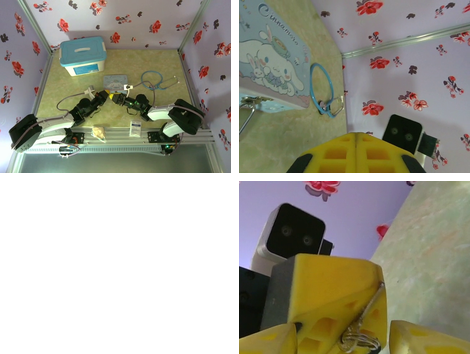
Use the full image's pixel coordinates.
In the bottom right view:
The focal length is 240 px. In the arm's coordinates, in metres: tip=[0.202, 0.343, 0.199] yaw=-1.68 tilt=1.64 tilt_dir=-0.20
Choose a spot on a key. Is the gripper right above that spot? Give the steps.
Key: at (350, 339)
Going straight down, the gripper lands at: (342, 333)
Offset right in the image ≈ -0.006 m (measured parallel to the ground, though from here the point appears right of the landing spot)
Offset up in the image ≈ 0.006 m (measured parallel to the ground, though from here the point appears below the landing spot)
Image right, in the arm's axes = (cos(yaw), sin(yaw)) = (cos(-1.68), sin(-1.68)) = (-0.109, -0.994)
Image up, in the arm's axes = (-sin(yaw), cos(yaw)) = (0.994, -0.109)
Move = offset right · image right + offset up · image up = -0.006 · (-0.109, -0.994) + 0.006 · (0.994, -0.109) = (0.007, 0.005) m
Target = tip + move = (0.202, 0.343) + (0.007, 0.005) = (0.209, 0.348) m
Length of the move = √(0.007² + 0.005²) = 0.009 m
Lined up (within 0.02 m)? 0.009 < 0.02, so yes
